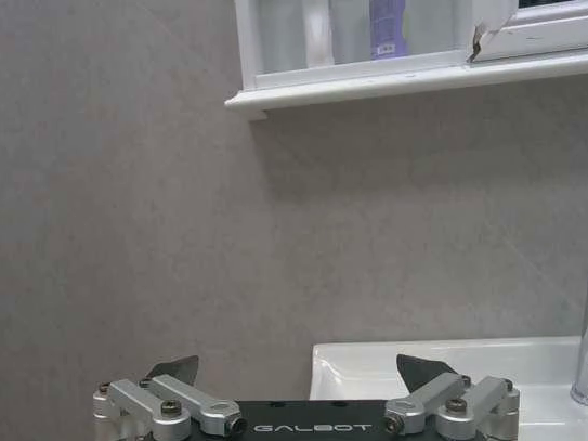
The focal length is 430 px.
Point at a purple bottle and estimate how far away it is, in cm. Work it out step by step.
Position in the image: (389, 26)
Edges: (371, 29), (403, 28)
Size in the image = √((403 − 371)² + (29 − 28)²) = 32 px
Actual size ≈ 4.0 cm
Distance = focal length × actual size / size in the image = 430 × 4.0 / 32 = 53.8 cm
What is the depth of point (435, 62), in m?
0.495
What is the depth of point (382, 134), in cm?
62.0
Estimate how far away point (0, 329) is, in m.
0.794
